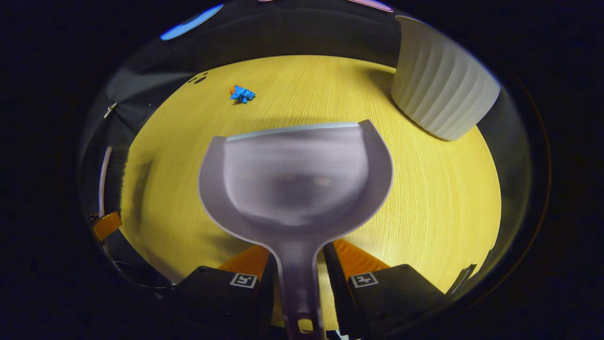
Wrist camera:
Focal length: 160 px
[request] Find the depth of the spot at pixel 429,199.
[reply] Roughly 13.9 cm
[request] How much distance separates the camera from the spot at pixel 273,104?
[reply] Roughly 22.5 cm
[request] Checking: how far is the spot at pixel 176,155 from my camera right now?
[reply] Roughly 19.6 cm
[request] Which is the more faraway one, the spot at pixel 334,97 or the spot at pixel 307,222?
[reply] The spot at pixel 334,97
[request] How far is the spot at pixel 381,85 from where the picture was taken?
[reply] Roughly 24.8 cm
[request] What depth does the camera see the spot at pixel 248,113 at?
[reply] Roughly 21.9 cm
